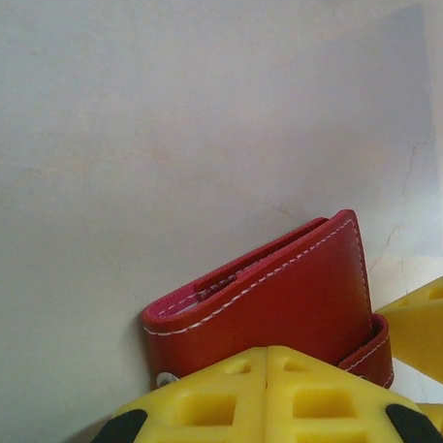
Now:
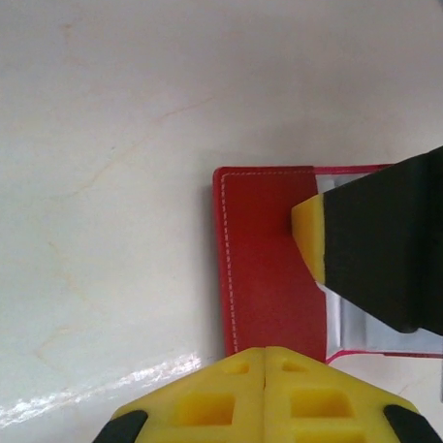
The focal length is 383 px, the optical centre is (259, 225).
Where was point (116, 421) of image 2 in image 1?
on the gripper
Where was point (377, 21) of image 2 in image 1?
[278, 22]
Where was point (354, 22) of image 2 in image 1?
[241, 24]
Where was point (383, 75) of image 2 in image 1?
[298, 117]
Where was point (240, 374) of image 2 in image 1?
on the gripper
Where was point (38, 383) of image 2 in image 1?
out of view
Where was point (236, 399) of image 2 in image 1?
on the gripper
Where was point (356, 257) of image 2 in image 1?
out of view
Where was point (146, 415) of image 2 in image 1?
on the gripper
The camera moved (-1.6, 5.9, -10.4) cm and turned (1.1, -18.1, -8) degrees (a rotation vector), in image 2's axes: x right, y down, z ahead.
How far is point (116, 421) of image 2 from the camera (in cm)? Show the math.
Match in image 1: it moves with the camera, so can't triangulate
Depth by eye ≈ 6.1 cm
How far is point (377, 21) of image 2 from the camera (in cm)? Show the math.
Match in image 1: (278, 22)
Lens distortion: small
With the camera's turn undone = (278, 22) rotated by (-1.1, 18.1, 8) degrees = (435, 29)
Disparity in x = 435 − 377 = 58 px
Pixels from centre = 435 − 259 = 176 px
Depth = (focal length × move right − pixels from centre × move ahead) / disparity = (383 × (-1.6) − 176 × (-10.4)) / 58 = (-612.8 − (-1830.4)) / 58 = 1217.6 / 58 = 21.0 cm
